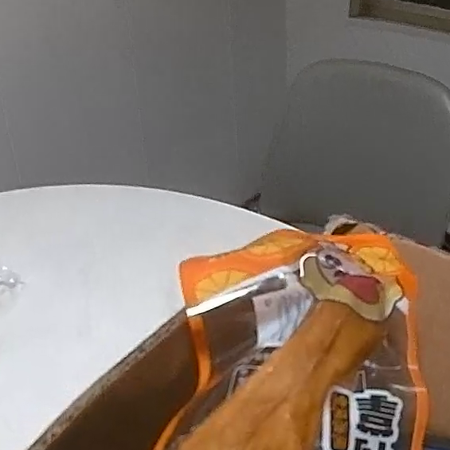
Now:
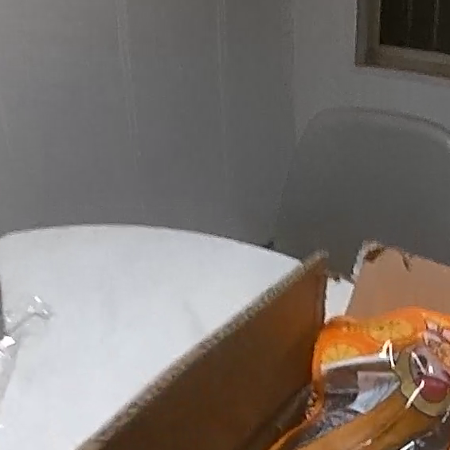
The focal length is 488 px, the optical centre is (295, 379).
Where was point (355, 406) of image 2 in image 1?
moved
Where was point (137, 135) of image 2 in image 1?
[121, 87]
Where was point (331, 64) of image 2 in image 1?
[325, 15]
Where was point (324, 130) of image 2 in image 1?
[313, 82]
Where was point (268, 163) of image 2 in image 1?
[257, 115]
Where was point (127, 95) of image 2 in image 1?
[111, 48]
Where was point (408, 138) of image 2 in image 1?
[402, 93]
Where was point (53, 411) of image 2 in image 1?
[18, 388]
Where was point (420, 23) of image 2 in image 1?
out of view
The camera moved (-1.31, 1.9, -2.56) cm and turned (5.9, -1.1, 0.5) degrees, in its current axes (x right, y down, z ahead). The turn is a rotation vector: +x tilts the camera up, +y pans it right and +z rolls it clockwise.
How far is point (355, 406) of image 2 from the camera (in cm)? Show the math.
In image 1: it moved, so can't triangulate
Depth: about 20.3 cm
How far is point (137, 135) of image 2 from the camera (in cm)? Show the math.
In image 1: (121, 87)
Lens distortion: too large to triangulate
Depth: about 123.2 cm
